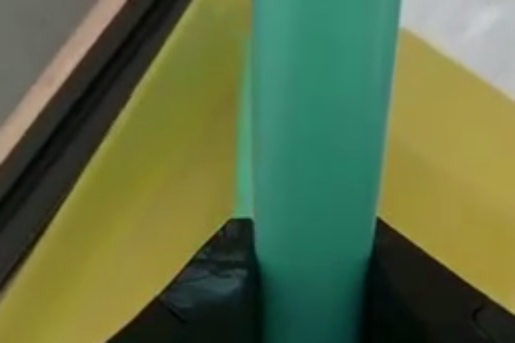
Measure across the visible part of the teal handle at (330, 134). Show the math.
Physical span ~ 1.7 cm
Edge pixels: (252, 127), (384, 140)
Apparent span = sqrt((384 - 252)**2 + (140 - 127)**2) = 133 px
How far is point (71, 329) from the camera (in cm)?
19.1
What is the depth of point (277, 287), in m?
0.089
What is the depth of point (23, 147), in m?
0.186
